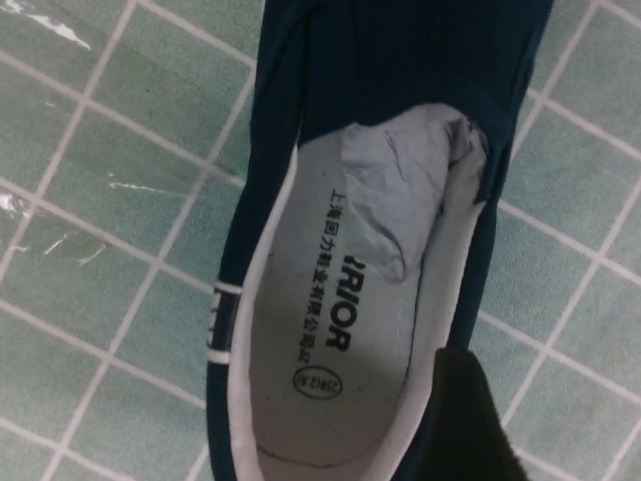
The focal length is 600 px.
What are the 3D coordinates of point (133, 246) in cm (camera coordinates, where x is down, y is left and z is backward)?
(0.2, 6.7, -22.2)

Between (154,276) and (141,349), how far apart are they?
2.7cm

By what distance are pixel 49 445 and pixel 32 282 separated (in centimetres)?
6.1

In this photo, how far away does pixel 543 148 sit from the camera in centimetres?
21.6

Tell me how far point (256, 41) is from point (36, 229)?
103 millimetres

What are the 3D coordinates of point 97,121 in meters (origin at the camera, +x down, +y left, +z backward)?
(-0.042, 0.079, -0.219)

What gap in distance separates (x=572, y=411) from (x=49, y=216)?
0.672 feet

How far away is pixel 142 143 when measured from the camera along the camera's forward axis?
219 mm

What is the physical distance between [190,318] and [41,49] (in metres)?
0.108

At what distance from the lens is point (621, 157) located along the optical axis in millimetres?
216

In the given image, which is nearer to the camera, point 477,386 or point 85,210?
point 477,386

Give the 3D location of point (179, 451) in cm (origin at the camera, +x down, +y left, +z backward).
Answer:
(7.9, 5.2, -22.7)

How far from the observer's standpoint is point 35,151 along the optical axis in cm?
22.0

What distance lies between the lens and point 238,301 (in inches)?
6.11

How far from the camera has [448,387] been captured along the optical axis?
9.9 cm

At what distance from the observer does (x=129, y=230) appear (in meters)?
0.221

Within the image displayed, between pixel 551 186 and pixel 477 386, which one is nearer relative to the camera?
pixel 477 386

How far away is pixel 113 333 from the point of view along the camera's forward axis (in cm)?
22.4

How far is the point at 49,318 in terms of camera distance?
0.736ft

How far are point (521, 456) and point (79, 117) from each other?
20.4 cm
